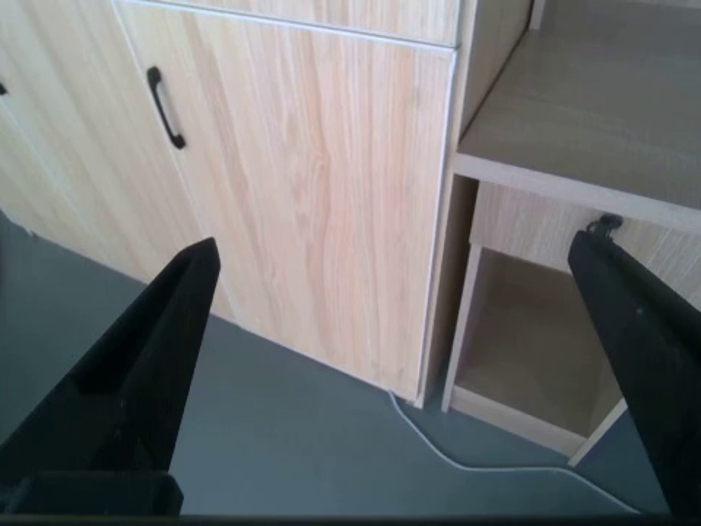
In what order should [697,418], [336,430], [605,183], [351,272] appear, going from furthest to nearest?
[336,430] > [351,272] > [605,183] > [697,418]

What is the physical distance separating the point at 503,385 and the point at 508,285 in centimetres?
23.6

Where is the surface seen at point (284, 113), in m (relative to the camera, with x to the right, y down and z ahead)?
(-0.079, -0.178, 0.578)

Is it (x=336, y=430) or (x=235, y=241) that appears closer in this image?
(x=235, y=241)

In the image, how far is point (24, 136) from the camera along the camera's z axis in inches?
35.49

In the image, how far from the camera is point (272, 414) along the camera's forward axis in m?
1.004

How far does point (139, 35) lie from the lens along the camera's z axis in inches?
23.39

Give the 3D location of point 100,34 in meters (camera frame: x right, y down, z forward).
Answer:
(-0.323, -0.295, 0.622)

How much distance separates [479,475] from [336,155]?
697mm

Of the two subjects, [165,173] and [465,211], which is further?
[165,173]

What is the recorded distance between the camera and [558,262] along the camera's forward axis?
576 millimetres

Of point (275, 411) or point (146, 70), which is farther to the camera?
point (275, 411)

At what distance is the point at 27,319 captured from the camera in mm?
1141

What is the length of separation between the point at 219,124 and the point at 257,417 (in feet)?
2.046

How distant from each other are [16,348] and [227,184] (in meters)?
0.758

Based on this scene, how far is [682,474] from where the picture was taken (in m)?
0.087

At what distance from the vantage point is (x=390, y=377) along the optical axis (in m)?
0.933

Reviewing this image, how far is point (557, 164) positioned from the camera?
0.500 meters

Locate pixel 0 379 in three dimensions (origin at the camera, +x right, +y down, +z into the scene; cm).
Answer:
(-77.3, 25.7, 104.9)

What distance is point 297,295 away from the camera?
2.830 ft

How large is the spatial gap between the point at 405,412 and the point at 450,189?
0.598m

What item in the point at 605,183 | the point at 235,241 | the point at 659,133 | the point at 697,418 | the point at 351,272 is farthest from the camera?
the point at 235,241

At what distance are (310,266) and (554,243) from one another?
1.233ft
